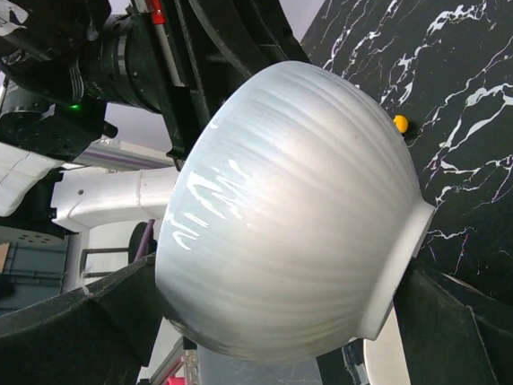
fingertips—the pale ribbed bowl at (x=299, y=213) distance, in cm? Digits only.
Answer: 4.9
